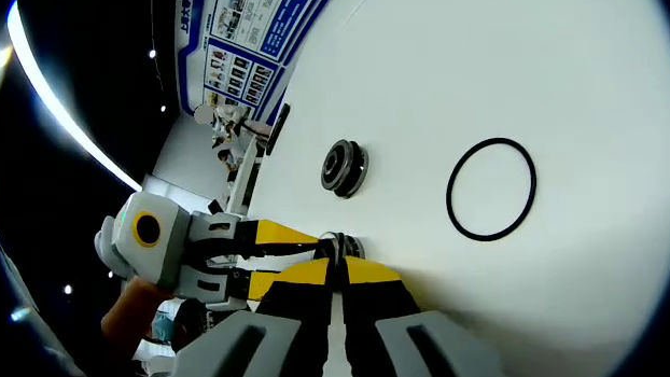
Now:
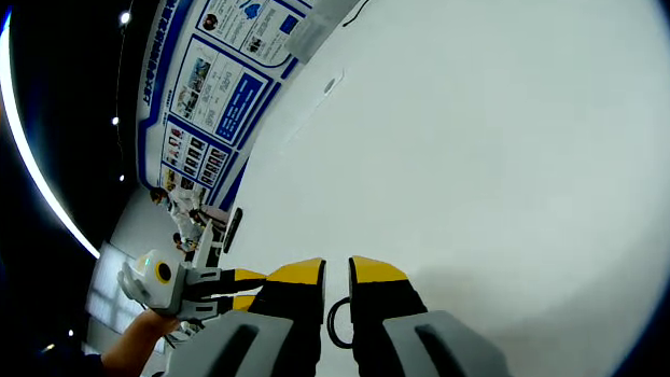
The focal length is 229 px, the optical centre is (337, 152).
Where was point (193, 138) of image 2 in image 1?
[236, 57]
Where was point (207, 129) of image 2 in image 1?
[251, 47]
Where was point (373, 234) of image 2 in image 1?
[516, 42]
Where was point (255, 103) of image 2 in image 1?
[302, 17]
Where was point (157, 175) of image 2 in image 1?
[200, 99]
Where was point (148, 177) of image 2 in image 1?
[190, 103]
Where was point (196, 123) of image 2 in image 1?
[239, 42]
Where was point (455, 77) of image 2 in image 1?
out of view
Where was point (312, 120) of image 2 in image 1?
out of view
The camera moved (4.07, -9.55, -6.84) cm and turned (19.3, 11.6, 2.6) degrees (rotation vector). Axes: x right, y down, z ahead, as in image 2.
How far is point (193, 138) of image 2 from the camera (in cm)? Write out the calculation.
In image 1: (236, 57)
Lens distortion: too large to triangulate
Depth ≈ 252.9 cm
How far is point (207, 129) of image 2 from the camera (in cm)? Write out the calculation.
In image 1: (251, 47)
Lens distortion: too large to triangulate
Depth ≈ 246.1 cm
